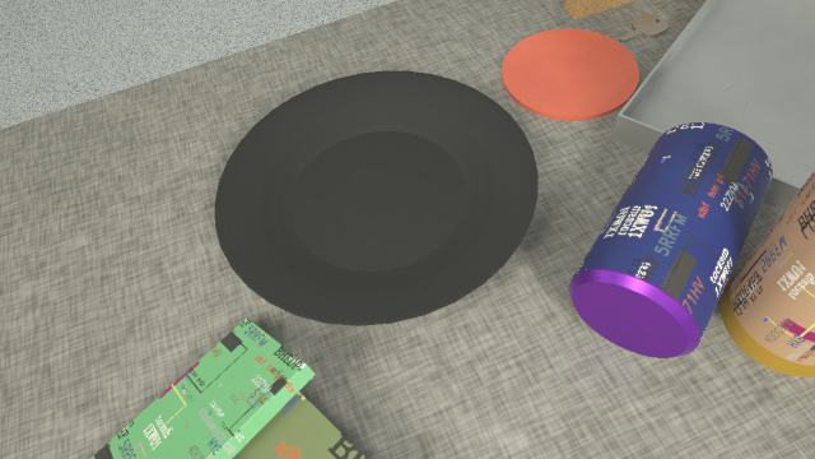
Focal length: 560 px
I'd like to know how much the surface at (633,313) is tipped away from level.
90 degrees.
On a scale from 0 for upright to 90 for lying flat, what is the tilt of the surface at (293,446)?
90 degrees.
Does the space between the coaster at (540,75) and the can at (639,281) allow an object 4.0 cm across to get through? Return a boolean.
True
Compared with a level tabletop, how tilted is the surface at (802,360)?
90 degrees.
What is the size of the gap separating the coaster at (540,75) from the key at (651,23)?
0.6 cm.
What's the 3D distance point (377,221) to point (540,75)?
17.9 cm.
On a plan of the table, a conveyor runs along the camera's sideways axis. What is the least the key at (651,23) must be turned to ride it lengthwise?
31 degrees.
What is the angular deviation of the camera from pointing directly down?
35 degrees.
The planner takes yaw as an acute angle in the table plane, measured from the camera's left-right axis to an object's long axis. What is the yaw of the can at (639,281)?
55 degrees.
